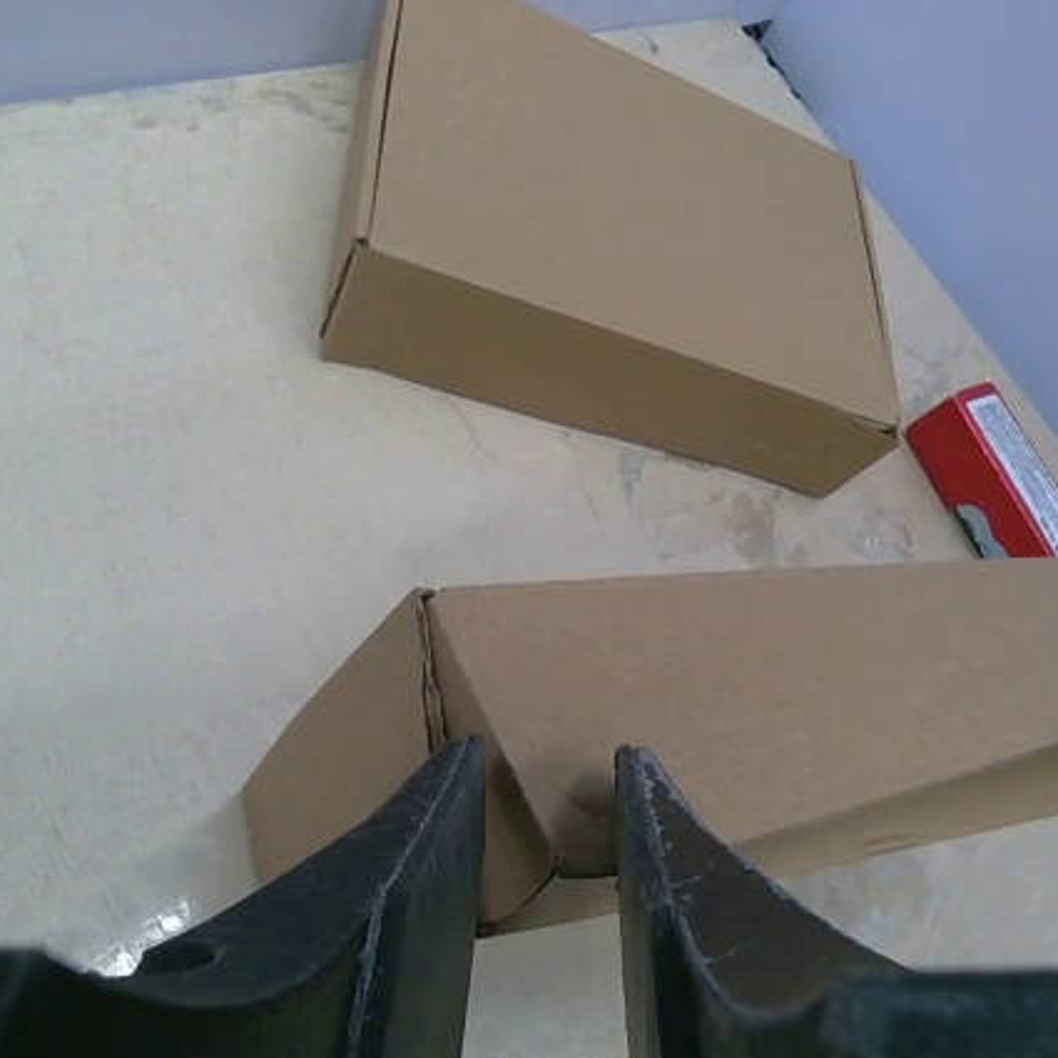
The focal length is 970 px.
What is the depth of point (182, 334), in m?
0.38
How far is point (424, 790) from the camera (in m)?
0.12
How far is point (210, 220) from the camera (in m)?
0.40
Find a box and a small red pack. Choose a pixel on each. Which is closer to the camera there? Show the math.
Box: pixel (581, 242), depth ≈ 40.6 cm
Small red pack: pixel (987, 471), depth ≈ 52.3 cm
Depths: 40.6 < 52.3
Answer: box
